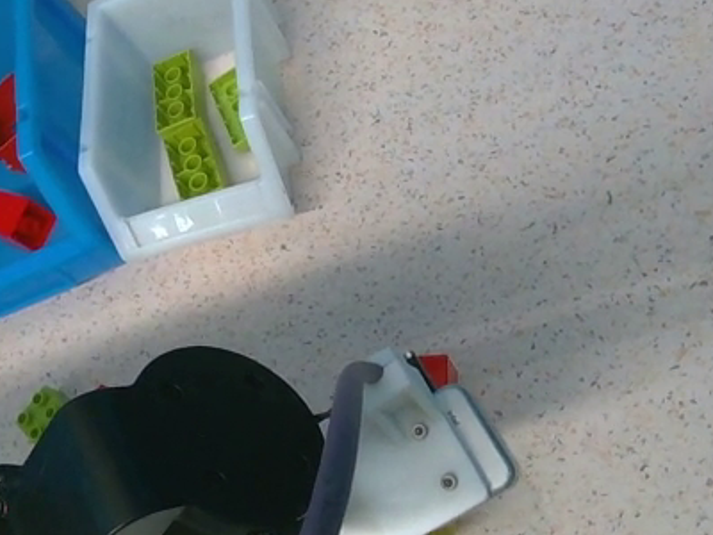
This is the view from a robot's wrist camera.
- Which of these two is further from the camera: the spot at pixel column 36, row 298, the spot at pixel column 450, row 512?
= spot at pixel column 36, row 298
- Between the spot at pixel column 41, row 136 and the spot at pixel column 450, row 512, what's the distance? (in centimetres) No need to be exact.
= 33
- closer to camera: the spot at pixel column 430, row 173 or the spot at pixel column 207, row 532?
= spot at pixel column 207, row 532
